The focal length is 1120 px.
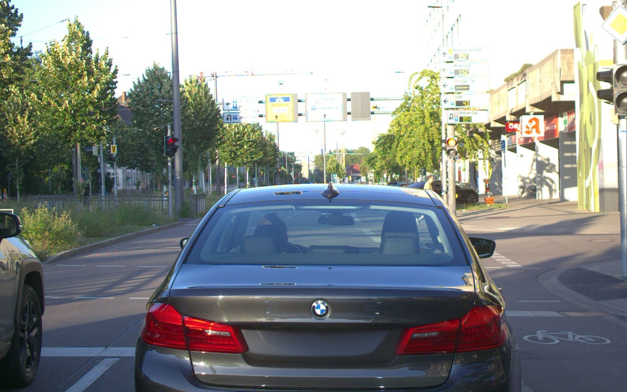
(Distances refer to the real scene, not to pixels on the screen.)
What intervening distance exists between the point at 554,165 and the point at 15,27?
41.8 meters

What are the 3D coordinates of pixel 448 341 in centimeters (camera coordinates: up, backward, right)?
(-62, -467, 57)

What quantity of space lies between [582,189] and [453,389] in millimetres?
52175

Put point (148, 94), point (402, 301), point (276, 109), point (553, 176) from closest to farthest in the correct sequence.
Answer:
point (402, 301)
point (148, 94)
point (553, 176)
point (276, 109)

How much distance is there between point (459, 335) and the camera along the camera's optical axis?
4.61 m

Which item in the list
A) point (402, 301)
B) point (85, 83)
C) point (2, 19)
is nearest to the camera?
point (402, 301)

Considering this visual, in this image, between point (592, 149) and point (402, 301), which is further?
point (592, 149)

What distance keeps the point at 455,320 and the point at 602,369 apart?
4.98 metres

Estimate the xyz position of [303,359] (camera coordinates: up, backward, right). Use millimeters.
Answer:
(-697, -4696, -34)

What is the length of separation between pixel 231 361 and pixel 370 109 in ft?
232

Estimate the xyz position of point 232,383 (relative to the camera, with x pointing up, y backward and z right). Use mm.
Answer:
(-781, -4604, -327)

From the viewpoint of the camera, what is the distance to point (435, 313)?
4.59 metres

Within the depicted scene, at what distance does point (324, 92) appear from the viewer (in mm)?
75043

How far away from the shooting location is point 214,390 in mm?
4560

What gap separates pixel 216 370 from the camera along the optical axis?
4.62 m

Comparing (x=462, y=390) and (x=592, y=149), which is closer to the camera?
(x=462, y=390)

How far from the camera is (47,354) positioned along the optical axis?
27.7 ft

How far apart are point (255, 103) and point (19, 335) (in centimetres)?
6808

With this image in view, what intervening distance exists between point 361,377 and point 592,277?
1294 centimetres

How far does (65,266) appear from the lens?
18.9m

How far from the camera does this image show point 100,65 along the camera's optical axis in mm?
34569

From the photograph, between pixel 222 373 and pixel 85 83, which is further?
pixel 85 83

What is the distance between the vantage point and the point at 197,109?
53.2 m
